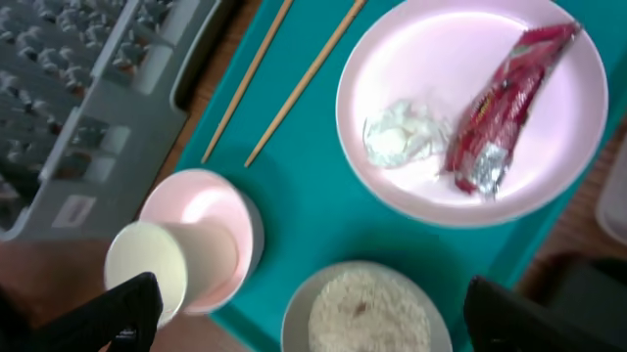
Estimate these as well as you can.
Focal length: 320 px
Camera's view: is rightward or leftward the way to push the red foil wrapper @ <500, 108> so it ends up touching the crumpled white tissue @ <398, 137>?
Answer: Leftward.
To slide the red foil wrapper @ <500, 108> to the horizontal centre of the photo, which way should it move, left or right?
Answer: Left.
